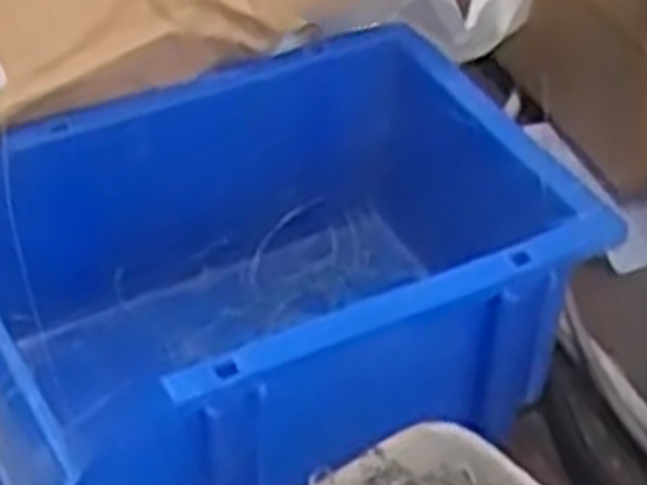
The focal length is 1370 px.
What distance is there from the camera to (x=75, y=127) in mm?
415

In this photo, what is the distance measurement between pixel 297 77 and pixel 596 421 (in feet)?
0.469

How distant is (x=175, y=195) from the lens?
44.0cm

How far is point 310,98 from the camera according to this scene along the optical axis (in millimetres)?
440

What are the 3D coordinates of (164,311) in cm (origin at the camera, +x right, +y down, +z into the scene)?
(-5.4, 2.4, 46.3)

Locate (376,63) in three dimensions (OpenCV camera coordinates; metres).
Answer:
(0.017, -0.057, 0.442)

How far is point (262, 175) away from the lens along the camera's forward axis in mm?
452

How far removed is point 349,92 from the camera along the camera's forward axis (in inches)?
17.49

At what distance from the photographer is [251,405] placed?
1.127ft

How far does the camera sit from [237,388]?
33.8 cm

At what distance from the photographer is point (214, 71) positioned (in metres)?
0.439

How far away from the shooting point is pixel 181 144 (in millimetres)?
431

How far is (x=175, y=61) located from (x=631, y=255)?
17.8 cm

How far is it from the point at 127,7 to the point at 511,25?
161 mm

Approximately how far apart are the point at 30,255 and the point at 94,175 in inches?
1.29

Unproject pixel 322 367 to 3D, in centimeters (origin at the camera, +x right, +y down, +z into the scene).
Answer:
(0.0, 3.2, 35.1)
